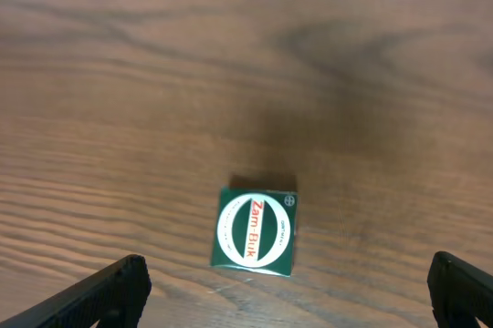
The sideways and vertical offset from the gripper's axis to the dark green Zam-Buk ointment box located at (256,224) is 0.7 inches left and 2.7 inches down.
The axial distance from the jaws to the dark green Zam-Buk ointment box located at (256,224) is 4.5 inches.
